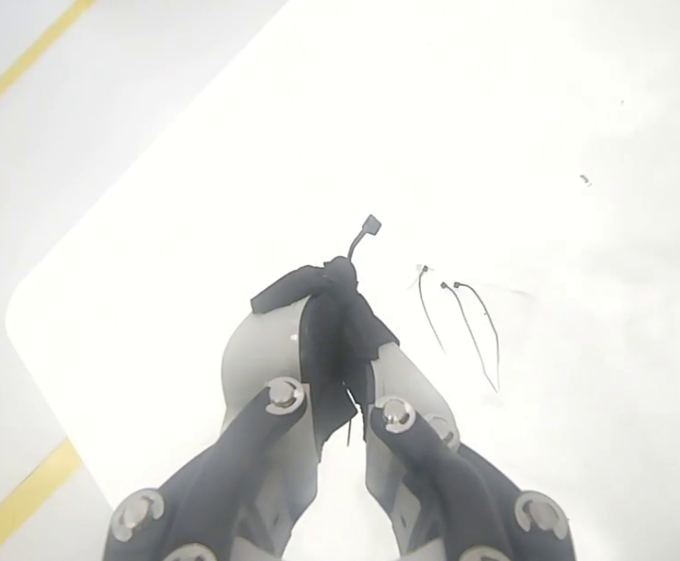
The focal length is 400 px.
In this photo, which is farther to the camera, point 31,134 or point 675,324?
point 31,134

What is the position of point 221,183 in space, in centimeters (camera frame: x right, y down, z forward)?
(-12.6, -10.0, 43.5)

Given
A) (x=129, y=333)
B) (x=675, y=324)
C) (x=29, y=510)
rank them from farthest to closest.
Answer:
(x=29, y=510)
(x=129, y=333)
(x=675, y=324)

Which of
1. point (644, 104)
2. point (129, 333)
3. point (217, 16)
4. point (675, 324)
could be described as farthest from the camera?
point (217, 16)

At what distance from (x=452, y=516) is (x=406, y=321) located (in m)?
0.27

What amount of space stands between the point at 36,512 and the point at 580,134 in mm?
1481

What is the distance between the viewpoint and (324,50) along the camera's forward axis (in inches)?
17.92

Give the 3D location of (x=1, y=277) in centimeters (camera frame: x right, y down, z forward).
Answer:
(-117.3, -0.1, 140.4)

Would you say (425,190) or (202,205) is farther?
(202,205)

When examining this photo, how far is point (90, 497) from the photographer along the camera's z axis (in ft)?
3.47

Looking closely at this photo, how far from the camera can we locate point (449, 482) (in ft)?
0.24

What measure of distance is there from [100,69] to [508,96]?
5.701ft

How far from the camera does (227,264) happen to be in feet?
1.31

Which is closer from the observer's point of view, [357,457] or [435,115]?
[357,457]

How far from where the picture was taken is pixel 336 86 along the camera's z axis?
43.5cm

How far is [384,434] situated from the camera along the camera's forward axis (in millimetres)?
85

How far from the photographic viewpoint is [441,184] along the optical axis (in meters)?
0.37

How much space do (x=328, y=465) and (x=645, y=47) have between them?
1.462 ft

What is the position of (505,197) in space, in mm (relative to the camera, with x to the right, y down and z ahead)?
(142, -69, 348)

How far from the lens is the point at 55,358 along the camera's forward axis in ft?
1.38

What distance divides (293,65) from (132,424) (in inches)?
16.08

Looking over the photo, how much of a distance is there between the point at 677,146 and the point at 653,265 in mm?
103

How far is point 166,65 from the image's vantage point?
1508 millimetres
